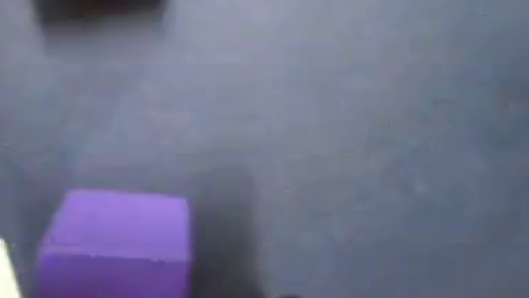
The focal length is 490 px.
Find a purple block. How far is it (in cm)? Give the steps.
Position in the image: (112, 284)
Opposite edges: (35, 281), (186, 292)
Size in the image = √((186 − 35)² + (292 − 281)²) = 151 px
True size ≈ 2.6 cm
Distance = focal length × true size / size in the image = 490 × 2.6 / 151 = 8.4 cm
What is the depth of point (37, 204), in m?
0.109
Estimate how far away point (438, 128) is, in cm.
10.7
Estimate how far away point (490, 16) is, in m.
0.100
